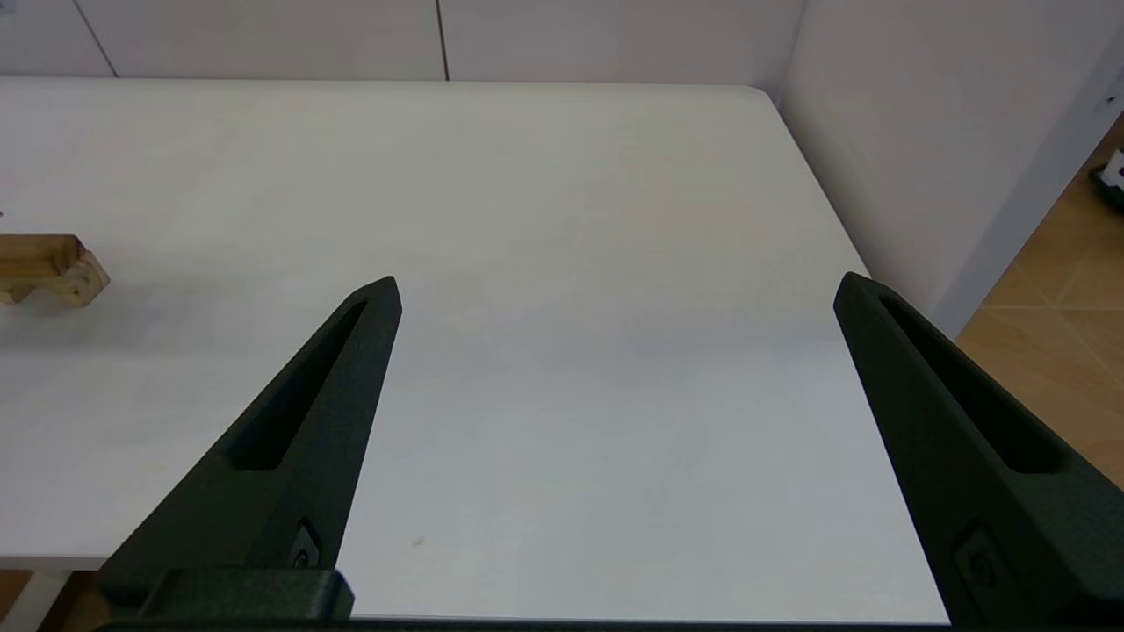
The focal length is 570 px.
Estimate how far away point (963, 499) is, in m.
0.080
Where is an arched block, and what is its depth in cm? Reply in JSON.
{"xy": [74, 280], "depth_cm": 37.1}
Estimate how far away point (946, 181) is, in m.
0.374
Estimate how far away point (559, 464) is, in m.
0.300
